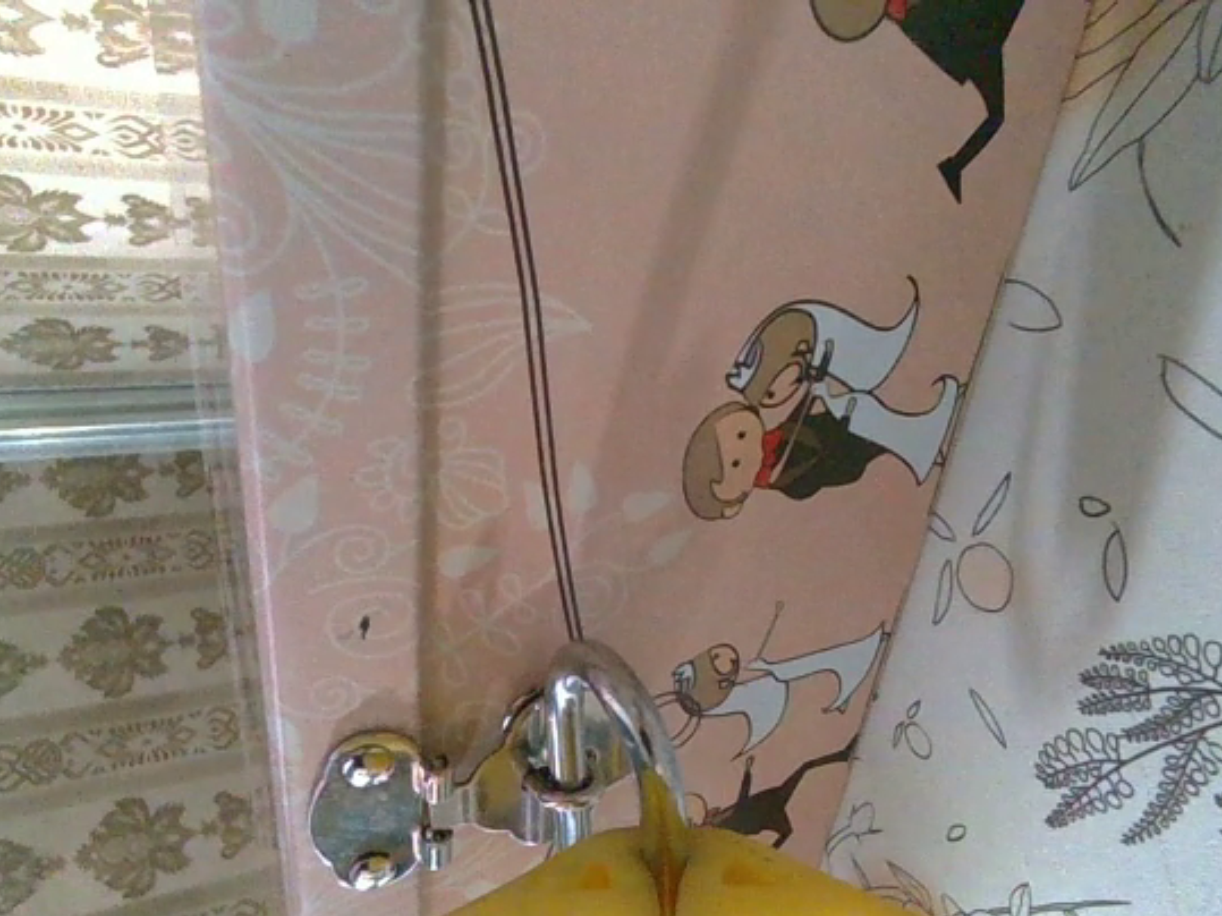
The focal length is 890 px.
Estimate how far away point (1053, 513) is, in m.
0.104
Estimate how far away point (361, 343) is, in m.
0.070
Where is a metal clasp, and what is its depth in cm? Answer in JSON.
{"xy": [388, 803], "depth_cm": 9.3}
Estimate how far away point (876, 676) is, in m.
0.134
